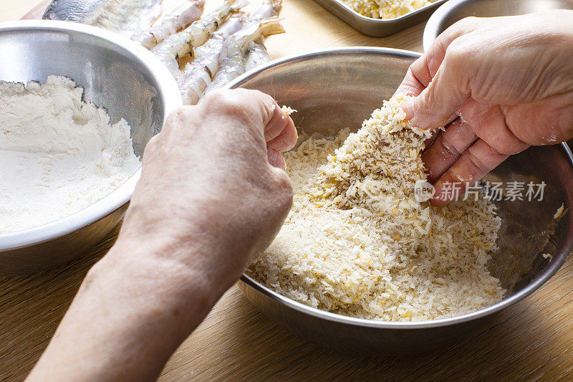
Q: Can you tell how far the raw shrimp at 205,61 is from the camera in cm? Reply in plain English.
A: The distance from the camera to the raw shrimp at 205,61 is 52.6 cm.
